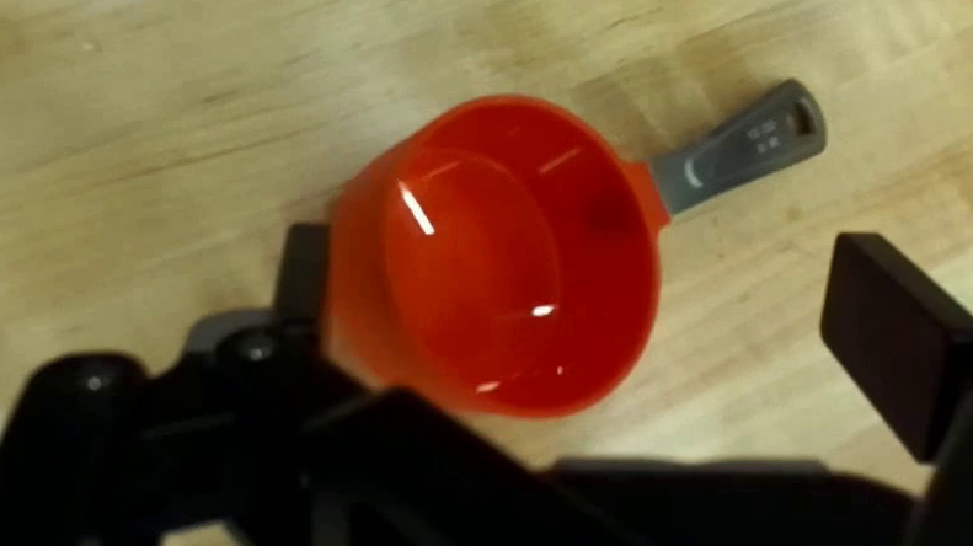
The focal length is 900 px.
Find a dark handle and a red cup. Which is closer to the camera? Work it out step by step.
Dark handle: at (770, 137), depth ≈ 22.5 cm
Red cup: at (497, 220), depth ≈ 19.7 cm
Compare the depths: 19.7 < 22.5
Closer to the camera: red cup
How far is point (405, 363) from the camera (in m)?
0.17
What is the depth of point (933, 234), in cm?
23.6
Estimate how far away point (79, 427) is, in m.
0.10
